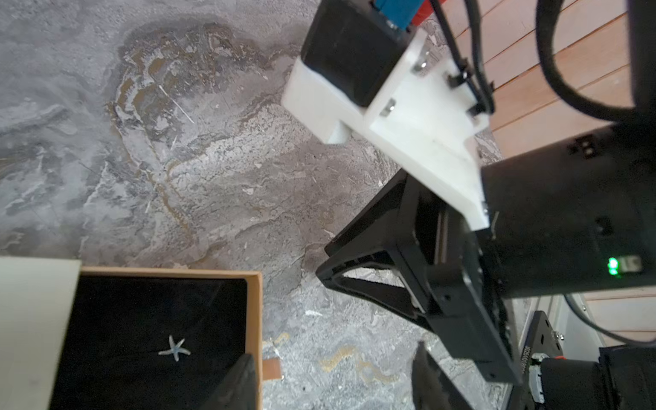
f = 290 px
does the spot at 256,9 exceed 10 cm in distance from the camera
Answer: Yep.
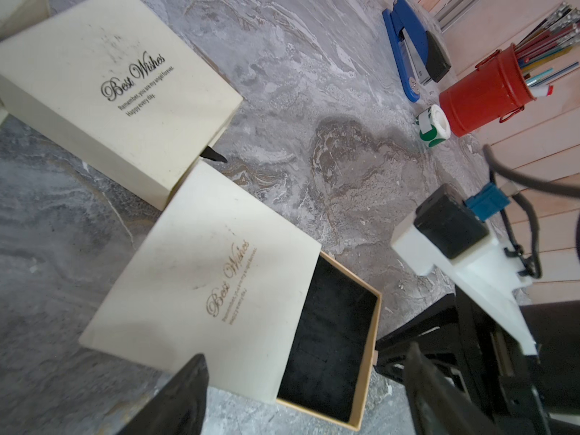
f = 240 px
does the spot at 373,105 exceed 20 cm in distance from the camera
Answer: Yep.
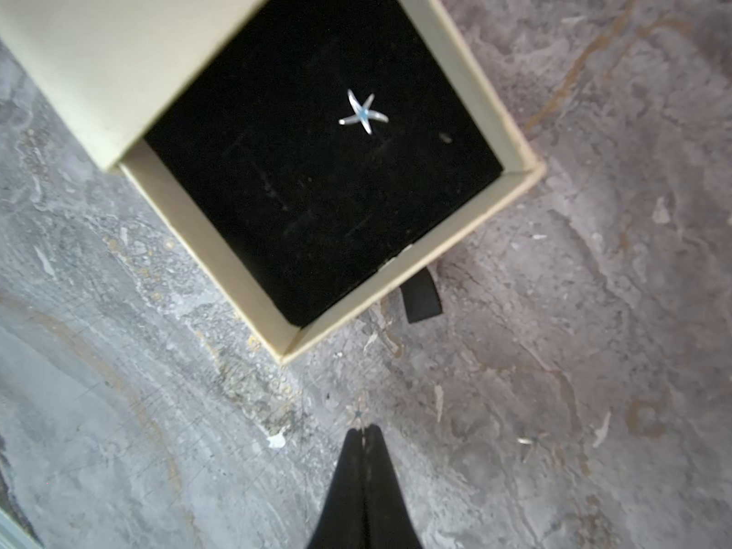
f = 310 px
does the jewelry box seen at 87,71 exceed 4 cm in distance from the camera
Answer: Yep.
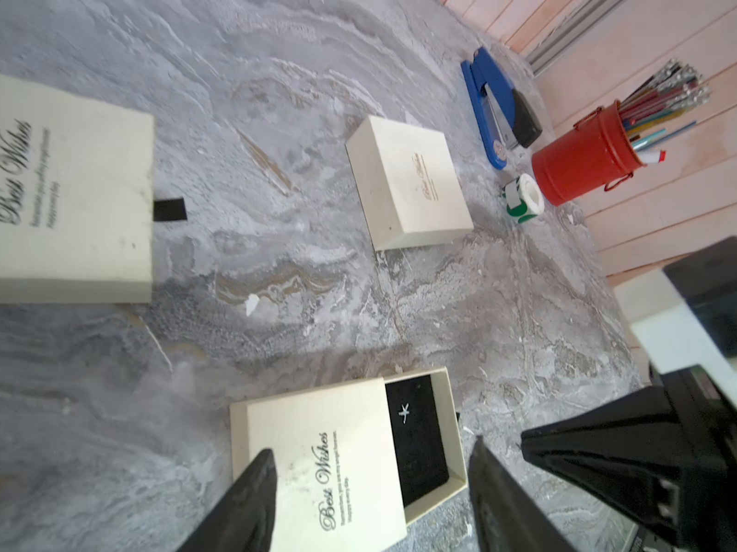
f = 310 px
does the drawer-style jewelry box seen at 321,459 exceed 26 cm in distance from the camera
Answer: Nope.
